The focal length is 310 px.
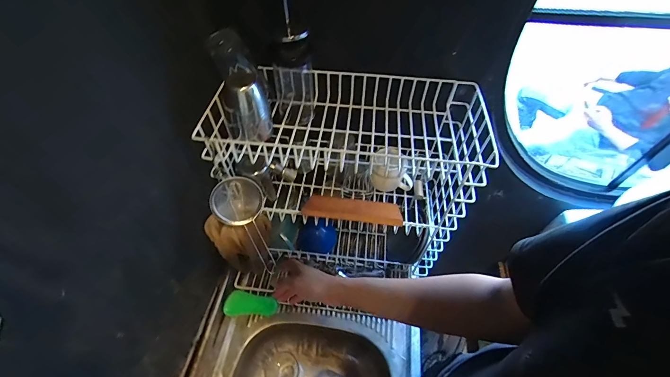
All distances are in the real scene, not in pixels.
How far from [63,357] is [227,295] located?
400 mm

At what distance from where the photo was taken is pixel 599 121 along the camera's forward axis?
1410 millimetres

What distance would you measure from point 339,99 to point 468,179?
294 mm

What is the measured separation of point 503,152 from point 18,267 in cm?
87.5

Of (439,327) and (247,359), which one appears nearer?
(439,327)

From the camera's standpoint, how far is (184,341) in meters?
0.62

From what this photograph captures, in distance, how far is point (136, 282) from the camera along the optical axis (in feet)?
1.52

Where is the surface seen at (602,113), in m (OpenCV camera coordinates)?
(1.211, -0.338, 1.402)

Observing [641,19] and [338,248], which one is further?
[338,248]

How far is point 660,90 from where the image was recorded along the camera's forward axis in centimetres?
134.8

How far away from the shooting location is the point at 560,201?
0.86 meters

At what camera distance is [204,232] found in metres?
0.66

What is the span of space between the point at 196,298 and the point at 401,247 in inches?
20.10

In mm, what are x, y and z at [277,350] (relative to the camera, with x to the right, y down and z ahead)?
(-152, 432, 824)

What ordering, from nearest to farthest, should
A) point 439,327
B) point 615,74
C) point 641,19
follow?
1. point 439,327
2. point 641,19
3. point 615,74

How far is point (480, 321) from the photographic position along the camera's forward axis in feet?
1.45

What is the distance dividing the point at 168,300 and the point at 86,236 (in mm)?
237

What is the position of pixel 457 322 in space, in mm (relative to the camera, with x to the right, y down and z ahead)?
(181, 197, 456)

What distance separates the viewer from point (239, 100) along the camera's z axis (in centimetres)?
51.2

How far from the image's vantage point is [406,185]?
728 millimetres

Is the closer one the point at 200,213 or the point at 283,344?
the point at 200,213

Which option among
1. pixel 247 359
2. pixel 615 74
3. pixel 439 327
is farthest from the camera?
pixel 615 74
